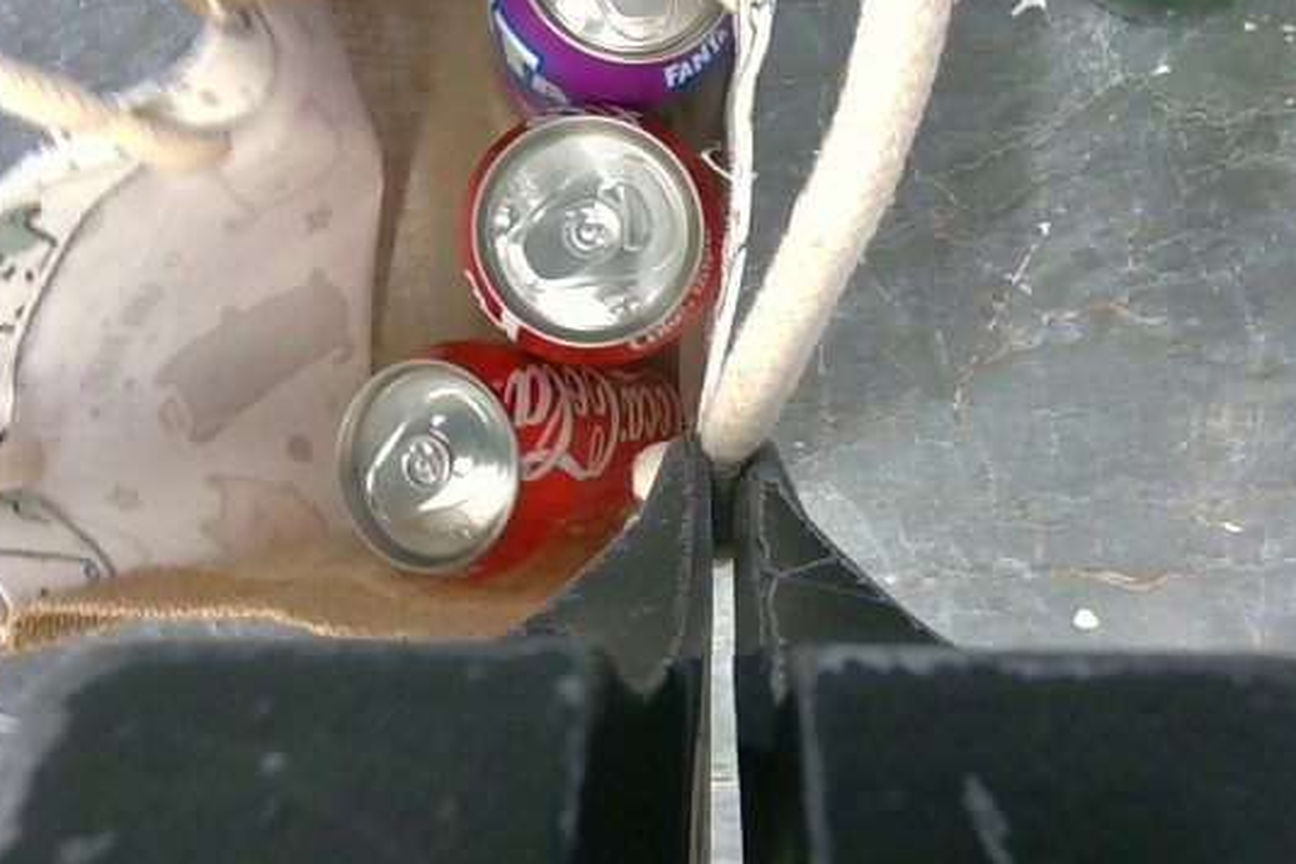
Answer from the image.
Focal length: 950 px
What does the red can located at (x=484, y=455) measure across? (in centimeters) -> 7.6 centimeters
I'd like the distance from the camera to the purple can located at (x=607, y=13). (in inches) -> 9.3 inches
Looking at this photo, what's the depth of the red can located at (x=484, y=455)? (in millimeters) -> 235 millimeters
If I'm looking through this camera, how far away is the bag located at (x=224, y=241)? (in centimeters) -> 26.6 centimeters
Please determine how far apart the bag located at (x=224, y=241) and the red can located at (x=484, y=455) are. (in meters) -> 0.105 meters
